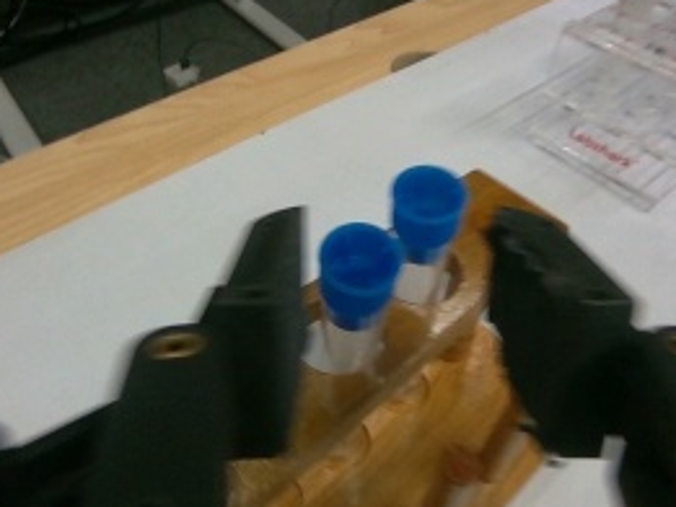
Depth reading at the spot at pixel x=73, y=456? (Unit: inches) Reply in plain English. The estimated depth of the spot at pixel x=73, y=456 from the camera is 2.6 inches.
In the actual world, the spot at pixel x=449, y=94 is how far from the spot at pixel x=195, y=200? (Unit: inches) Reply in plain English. Going straight from the spot at pixel x=449, y=94 to the spot at pixel x=195, y=200 covers 7.0 inches.
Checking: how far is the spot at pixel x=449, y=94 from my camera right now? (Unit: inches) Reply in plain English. The distance from the camera to the spot at pixel x=449, y=94 comes out to 14.1 inches.
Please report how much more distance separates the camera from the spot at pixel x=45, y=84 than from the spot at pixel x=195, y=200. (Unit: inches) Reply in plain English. The spot at pixel x=45, y=84 sits deeper in the scene than the spot at pixel x=195, y=200, by 46.1 inches.
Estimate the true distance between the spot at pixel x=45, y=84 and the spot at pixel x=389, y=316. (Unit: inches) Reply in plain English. The distance from the spot at pixel x=45, y=84 to the spot at pixel x=389, y=316 is 62.9 inches.
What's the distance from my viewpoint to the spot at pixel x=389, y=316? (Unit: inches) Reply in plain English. The spot at pixel x=389, y=316 is at a depth of 5.6 inches.
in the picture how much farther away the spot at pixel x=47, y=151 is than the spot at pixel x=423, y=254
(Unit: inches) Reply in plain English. Depth-wise, the spot at pixel x=47, y=151 exceeds the spot at pixel x=423, y=254 by 8.8 inches.
